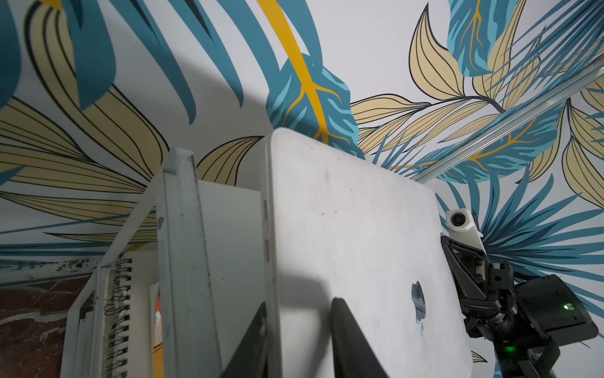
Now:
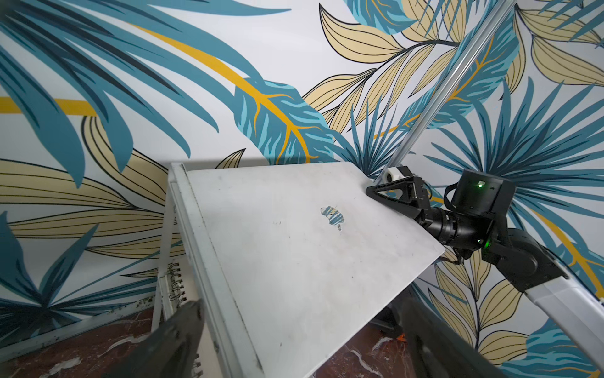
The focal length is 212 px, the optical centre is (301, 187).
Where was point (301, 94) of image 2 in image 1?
[351, 101]
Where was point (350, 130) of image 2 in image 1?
[374, 154]
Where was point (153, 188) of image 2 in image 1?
[127, 146]
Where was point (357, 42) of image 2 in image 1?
[432, 68]
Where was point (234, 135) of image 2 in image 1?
[258, 117]
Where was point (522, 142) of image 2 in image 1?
[521, 232]
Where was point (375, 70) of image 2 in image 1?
[428, 105]
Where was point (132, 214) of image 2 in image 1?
[82, 168]
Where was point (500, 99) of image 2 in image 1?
[517, 183]
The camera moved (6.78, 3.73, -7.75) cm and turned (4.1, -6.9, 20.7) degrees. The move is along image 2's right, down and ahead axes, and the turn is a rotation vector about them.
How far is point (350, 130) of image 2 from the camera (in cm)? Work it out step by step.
Same point in image 1: (374, 154)
Lens distortion: small
Corrected for the turn = (374, 154) rotated by (-4.1, 6.9, -20.7) degrees = (388, 139)
Disparity in x = 388 - 350 = 38 px
Pixels from centre = 388 - 301 = 87 px
Depth = (focal length × move right - pixels from centre × move ahead) / disparity = (212 × 6.78 - 87 × (-7.75)) / 38 = (1437.36 - (-674.25)) / 38 = 2111.61 / 38 = 55.6 cm
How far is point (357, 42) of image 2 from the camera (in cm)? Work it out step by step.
Same point in image 1: (432, 68)
Lens distortion: small, but non-square pixels can throw off triangulation
Estimated depth ≈ 40.0 cm
